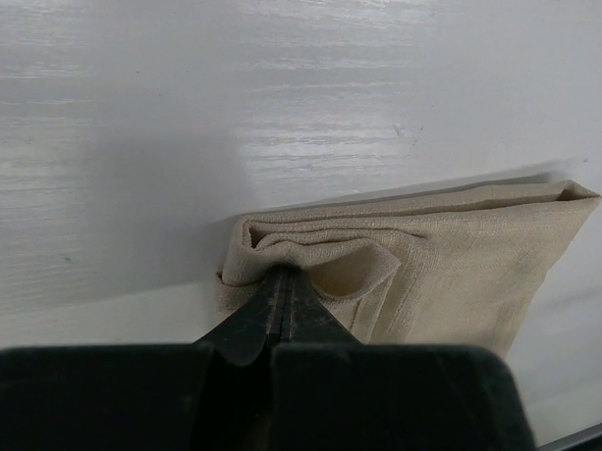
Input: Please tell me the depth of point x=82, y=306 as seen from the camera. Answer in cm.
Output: 13.4
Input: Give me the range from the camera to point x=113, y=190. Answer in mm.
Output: 116
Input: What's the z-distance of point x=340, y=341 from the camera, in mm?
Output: 77
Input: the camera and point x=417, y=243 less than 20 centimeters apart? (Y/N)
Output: Y.
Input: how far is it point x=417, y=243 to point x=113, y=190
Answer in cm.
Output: 11.4
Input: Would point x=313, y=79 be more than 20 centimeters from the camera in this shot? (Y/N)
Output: N.
